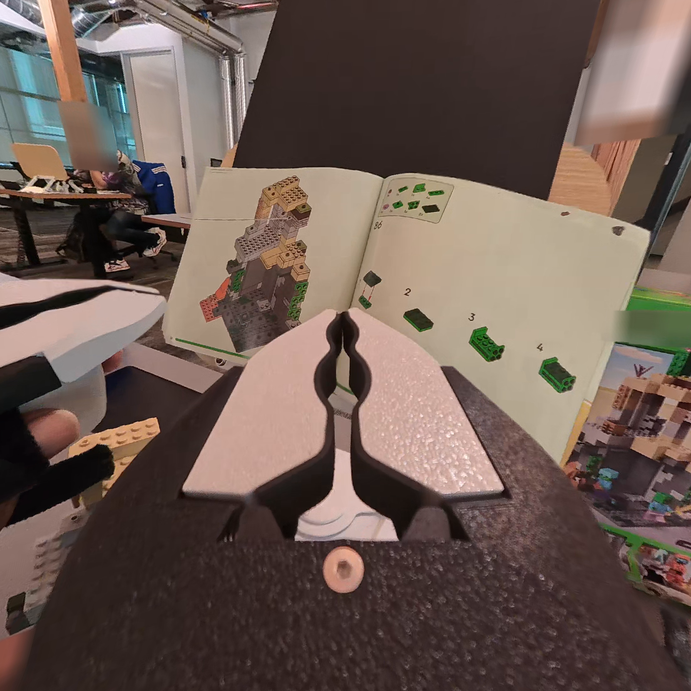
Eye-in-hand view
Question: camera to the spot at (331, 241) distance pls
In centimetres, please. Roughly is fine.
Answer: 28 centimetres

Question: Work out how far the spot at (50, 563) is from the camera's viewpoint. In centimetres, please. Roughly is fine.
Answer: 22 centimetres

Question: Along the viewing direction, how far away is the spot at (417, 142), in centimetres? Roughly is fine.
Answer: 27 centimetres

Question: What's the z-distance of the spot at (393, 7) from the camera, in centimetres? Roughly is fine.
Answer: 28 centimetres

Question: What's the camera depth reading for the spot at (645, 456), in centimetres? Roughly is fine.
Answer: 29 centimetres

